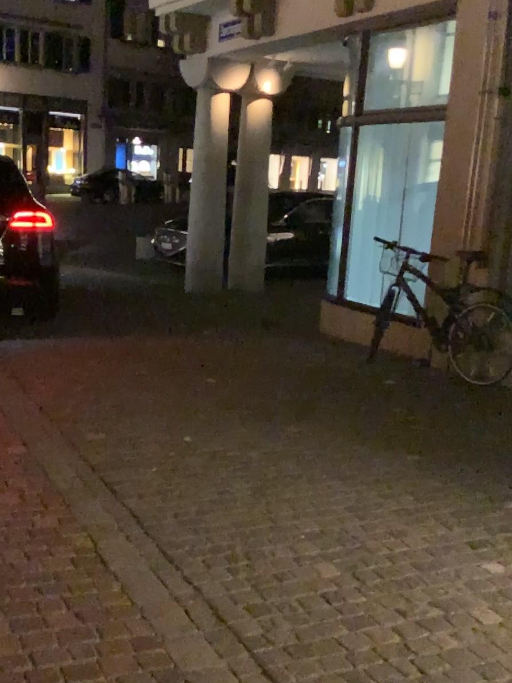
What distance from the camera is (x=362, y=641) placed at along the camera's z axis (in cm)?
293

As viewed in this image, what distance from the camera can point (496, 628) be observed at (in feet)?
10.00

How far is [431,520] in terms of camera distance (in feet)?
13.2

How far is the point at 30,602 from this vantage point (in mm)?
3040

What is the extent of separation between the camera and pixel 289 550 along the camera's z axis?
3642 millimetres

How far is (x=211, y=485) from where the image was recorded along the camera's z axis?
439 centimetres

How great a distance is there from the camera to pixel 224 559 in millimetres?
3531

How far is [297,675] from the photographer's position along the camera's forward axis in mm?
2700

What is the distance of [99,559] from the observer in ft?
11.3
